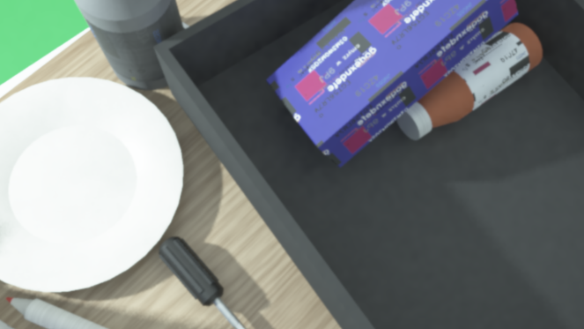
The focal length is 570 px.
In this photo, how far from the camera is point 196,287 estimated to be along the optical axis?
41.3 centimetres

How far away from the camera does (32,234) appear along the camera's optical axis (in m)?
0.441

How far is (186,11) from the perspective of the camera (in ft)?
1.698

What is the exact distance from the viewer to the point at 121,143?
1.536ft

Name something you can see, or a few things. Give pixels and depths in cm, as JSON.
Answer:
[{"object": "box", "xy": [391, 48], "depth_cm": 40.8}, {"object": "marker", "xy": [72, 326], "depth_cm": 40.7}, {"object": "bottle", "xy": [475, 80], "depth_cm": 45.0}, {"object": "screwdriver", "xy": [197, 278], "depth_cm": 41.6}]

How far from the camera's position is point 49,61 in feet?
1.630

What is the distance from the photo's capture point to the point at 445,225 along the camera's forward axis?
1.480 feet

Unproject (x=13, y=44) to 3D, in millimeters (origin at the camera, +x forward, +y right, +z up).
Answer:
(1362, -647, 278)

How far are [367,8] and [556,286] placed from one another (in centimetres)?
26.2

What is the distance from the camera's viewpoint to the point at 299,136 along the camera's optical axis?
47.5cm

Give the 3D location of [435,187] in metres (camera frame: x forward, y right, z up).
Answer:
(0.462, 0.118, -0.019)

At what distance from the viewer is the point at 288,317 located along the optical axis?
42.7 centimetres

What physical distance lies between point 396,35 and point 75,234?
285 millimetres
